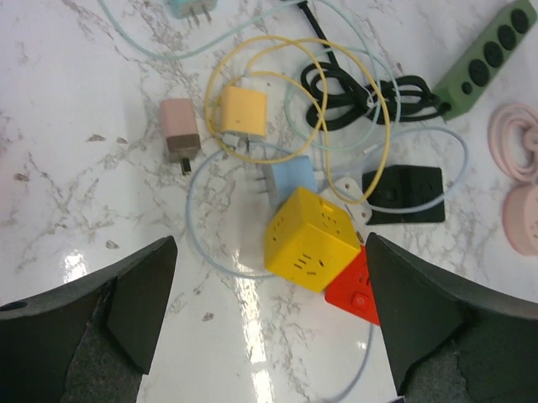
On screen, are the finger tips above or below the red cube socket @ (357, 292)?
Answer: above
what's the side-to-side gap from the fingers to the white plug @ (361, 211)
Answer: right 9.6 cm
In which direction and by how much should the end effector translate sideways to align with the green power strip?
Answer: right 27.4 cm
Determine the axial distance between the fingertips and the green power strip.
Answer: 33.0 cm
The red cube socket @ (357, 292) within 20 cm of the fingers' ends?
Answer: yes
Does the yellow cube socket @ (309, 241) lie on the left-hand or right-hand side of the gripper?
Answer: right
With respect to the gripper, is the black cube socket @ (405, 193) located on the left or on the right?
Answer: right
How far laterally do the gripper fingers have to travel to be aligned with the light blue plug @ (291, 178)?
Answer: right 1.8 cm
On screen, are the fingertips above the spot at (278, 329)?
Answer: yes
